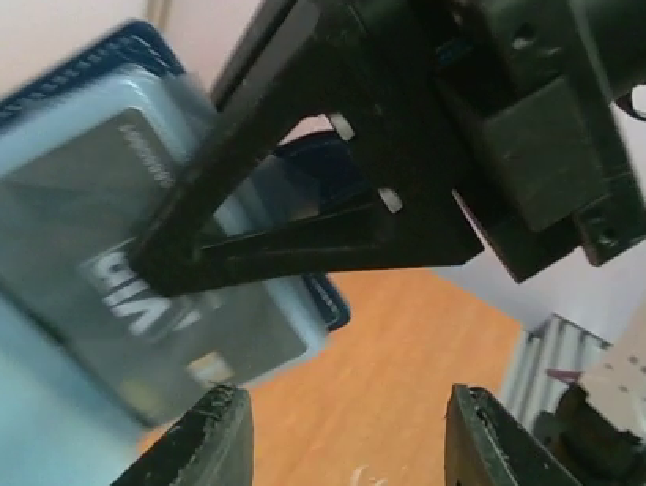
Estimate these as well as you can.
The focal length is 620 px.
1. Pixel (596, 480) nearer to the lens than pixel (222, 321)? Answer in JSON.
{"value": false}
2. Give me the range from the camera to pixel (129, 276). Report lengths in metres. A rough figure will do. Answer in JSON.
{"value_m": 0.15}
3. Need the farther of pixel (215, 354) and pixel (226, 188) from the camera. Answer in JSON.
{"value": "pixel (215, 354)"}
